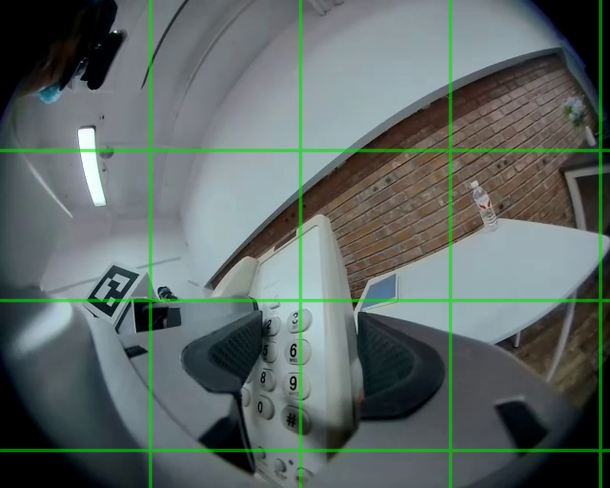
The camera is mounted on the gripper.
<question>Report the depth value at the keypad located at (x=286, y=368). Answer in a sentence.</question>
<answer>The keypad located at (x=286, y=368) lies at roughly 7.0cm from the camera.</answer>
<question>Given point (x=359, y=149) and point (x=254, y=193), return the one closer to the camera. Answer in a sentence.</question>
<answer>Looking at point (x=359, y=149) and point (x=254, y=193), what sits nearer the lens is point (x=359, y=149).</answer>
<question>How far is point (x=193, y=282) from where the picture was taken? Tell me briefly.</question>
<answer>From the lens, point (x=193, y=282) is about 229.5cm away.</answer>
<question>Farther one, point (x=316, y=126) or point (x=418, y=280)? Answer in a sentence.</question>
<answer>Of point (x=316, y=126) and point (x=418, y=280), the one farther from the camera is point (x=316, y=126).</answer>
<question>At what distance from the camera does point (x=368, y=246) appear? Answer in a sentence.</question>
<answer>Relative to the camera, point (x=368, y=246) sits at a depth of 82.0cm.</answer>
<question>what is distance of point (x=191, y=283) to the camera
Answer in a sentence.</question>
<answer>From the look of it, point (x=191, y=283) is 225.1cm from the camera.</answer>
